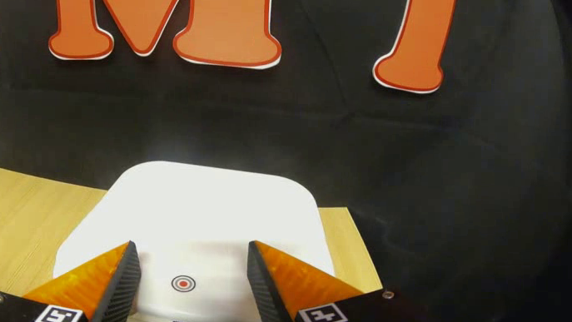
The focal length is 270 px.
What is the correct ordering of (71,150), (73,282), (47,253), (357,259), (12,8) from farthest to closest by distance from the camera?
1. (357,259)
2. (71,150)
3. (47,253)
4. (12,8)
5. (73,282)

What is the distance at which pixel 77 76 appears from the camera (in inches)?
11.66

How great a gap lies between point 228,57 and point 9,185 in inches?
26.67

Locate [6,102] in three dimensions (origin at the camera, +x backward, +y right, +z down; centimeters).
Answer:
(-29.2, -53.5, -12.0)

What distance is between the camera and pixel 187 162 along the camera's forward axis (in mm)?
466

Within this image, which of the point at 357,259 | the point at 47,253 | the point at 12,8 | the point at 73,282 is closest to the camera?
the point at 73,282

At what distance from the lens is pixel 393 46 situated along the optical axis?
1.161 ft

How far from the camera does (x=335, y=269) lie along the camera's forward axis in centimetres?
52.0

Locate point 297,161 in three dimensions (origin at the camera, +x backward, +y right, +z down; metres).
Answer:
(-0.502, 0.022, 0.000)

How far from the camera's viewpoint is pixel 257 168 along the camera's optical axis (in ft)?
1.644

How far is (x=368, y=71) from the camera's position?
14.97 inches

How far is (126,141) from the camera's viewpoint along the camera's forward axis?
409 millimetres

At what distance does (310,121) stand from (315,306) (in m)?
0.368

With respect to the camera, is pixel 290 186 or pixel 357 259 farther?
pixel 357 259

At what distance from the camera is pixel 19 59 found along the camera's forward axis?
0.787 ft

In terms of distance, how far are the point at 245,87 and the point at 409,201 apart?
52.7 cm

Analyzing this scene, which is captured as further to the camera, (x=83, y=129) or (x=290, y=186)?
(x=83, y=129)

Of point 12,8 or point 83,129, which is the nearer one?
point 12,8

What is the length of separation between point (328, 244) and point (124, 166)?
0.482 m

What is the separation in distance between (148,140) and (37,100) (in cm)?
23.7

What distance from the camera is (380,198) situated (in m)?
0.659

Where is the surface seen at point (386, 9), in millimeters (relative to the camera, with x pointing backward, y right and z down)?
(-309, 169, -227)

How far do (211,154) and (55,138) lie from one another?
33.1 cm
